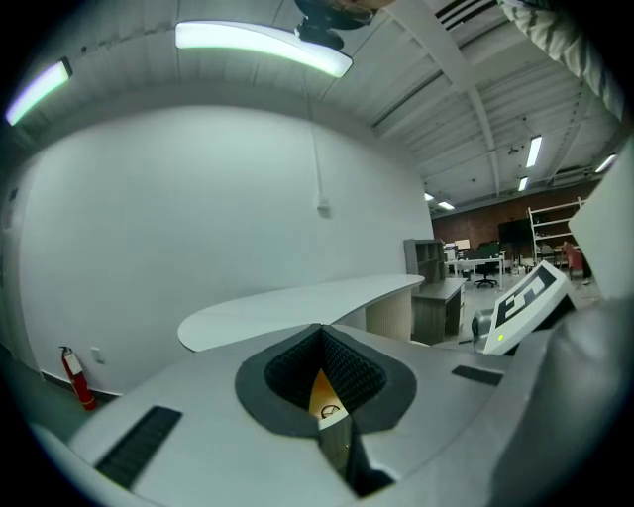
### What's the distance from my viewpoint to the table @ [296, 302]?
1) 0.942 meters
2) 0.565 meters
2

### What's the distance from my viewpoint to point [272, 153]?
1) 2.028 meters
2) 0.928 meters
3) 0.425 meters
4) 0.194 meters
2

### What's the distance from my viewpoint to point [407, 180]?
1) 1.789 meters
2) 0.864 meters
1

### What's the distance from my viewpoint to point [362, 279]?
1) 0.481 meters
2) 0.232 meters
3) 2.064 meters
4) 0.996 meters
4

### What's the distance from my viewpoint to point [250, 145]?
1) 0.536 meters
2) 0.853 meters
2

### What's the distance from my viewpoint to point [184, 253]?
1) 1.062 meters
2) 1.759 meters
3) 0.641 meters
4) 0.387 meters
3

